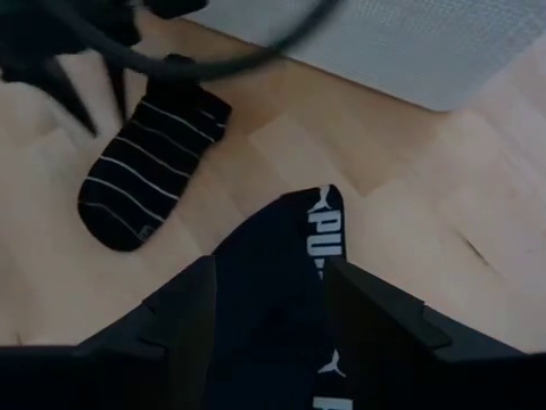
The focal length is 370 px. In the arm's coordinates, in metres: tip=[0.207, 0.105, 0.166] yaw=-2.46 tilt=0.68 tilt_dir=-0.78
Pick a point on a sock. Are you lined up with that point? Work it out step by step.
Sock: at (145, 166)
Going straight down, the gripper lands at: (270, 303)
Gap right in the image ≈ -0.100 m
Gap up in the image ≈ 0.110 m
Image right, in the arm's axes = (cos(yaw), sin(yaw)) = (cos(-2.46), sin(-2.46)) = (-0.777, -0.630)
Image up, in the arm's axes = (-sin(yaw), cos(yaw)) = (0.630, -0.777)
Move = gap right × image right + gap up × image up = -0.100 × (-0.777, -0.630) + 0.110 × (0.630, -0.777) = (0.147, -0.022) m
Goal = tip + move = (0.207, 0.105) + (0.147, -0.022) = (0.354, 0.083) m
Length of the move = √(0.147² + (-0.022)²) = 0.149 m
Lined up (within 0.02 m)? 0.149 ≥ 0.02, so no
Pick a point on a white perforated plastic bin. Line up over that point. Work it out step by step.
White perforated plastic bin: at (420, 49)
Going straight down, the gripper lands at: (270, 303)
Gap right in the image ≈ 0.113 m
Gap up in the image ≈ 0.172 m
Image right, in the arm's axes = (cos(yaw), sin(yaw)) = (cos(-2.46), sin(-2.46)) = (-0.777, -0.630)
Image up, in the arm's axes = (-sin(yaw), cos(yaw)) = (0.630, -0.777)
Move = gap right × image right + gap up × image up = 0.113 × (-0.777, -0.630) + 0.172 × (0.630, -0.777) = (0.021, -0.205) m
Goal = tip + move = (0.207, 0.105) + (0.021, -0.205) = (0.228, -0.100) m
Length of the move = √(0.021² + (-0.205)²) = 0.206 m
Lined up to begin with (within 0.02 m)? 0.206 ≥ 0.02, so no
